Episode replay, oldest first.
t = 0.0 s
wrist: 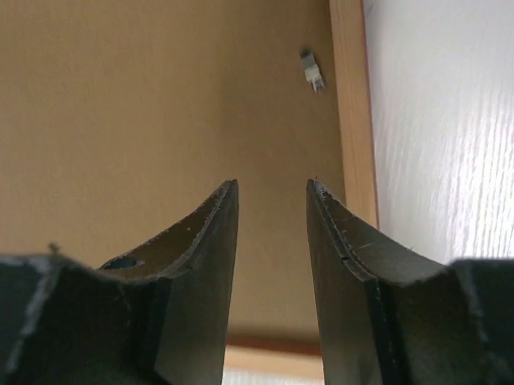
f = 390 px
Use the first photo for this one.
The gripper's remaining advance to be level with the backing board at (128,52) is 5 inches.
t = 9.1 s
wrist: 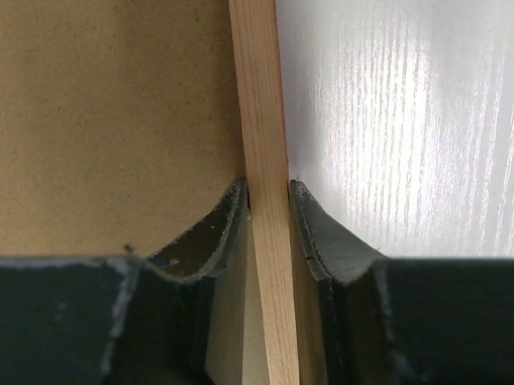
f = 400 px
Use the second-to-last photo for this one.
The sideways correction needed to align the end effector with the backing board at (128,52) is 4 inches to the left.
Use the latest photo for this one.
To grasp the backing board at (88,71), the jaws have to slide left.
